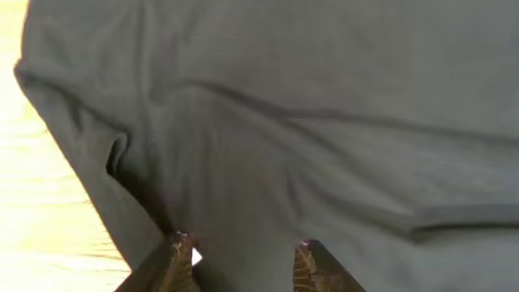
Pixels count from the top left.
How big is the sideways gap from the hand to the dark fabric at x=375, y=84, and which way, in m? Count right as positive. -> +0.099
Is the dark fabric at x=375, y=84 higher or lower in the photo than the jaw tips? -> Higher.
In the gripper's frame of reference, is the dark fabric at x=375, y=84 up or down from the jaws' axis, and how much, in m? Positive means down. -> +0.061
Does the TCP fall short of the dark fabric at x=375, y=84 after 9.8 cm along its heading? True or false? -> True.
